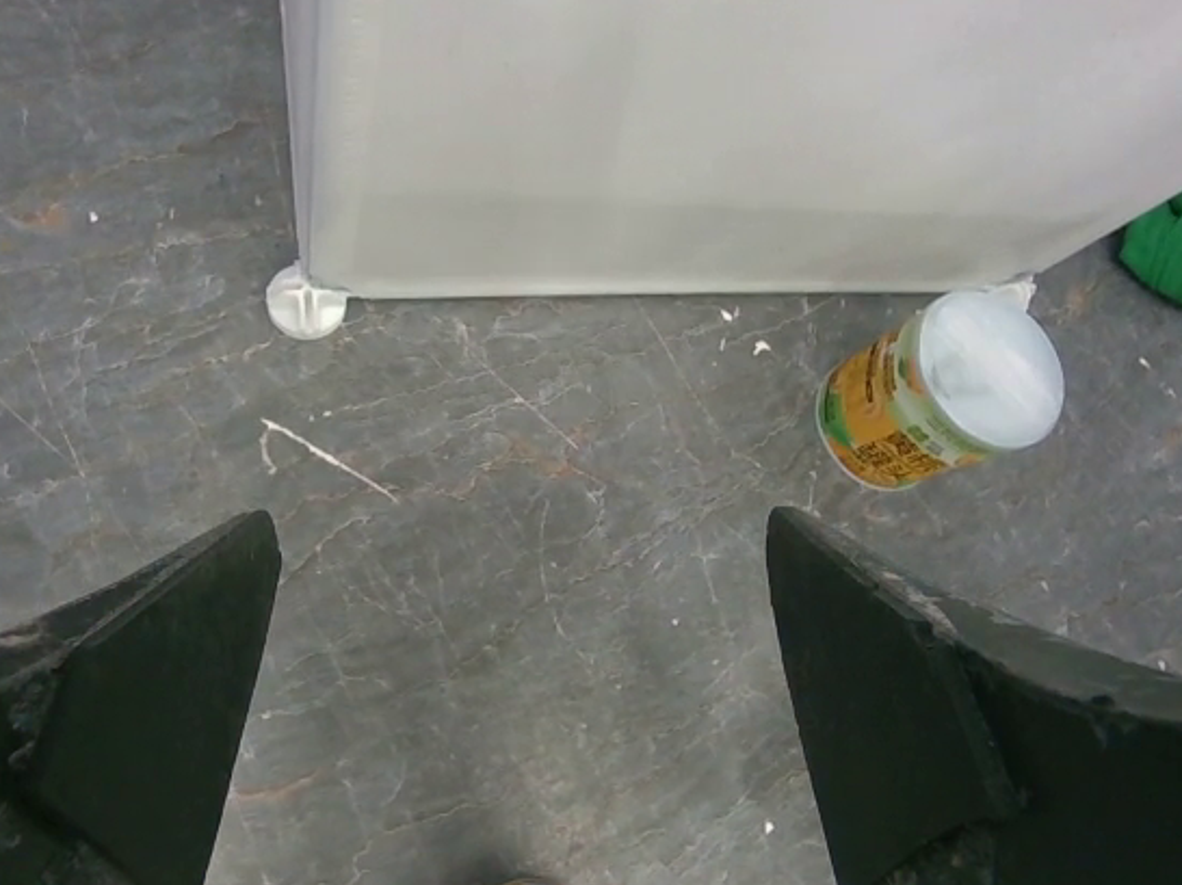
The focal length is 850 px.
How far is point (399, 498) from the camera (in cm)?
37.3
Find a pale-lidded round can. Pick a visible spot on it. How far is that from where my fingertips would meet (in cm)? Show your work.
Where the fingertips would meet: pixel (516, 527), depth ≈ 14.9 cm
Pale-lidded round can: pixel (962, 386), depth ≈ 36.8 cm
Forward = object depth - fingertip depth = 36.8 - 14.9 = 21.9 cm
Right of the fingertips ≈ 19.1 cm
Down from the fingertips ≈ -3.3 cm
Distance = sqrt(forward^2 + right^2 + down^2) = sqrt(21.9^2 + 19.1^2 + (-3.3)^2) = 29.2 cm
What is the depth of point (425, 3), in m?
0.224
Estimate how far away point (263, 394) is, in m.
0.372
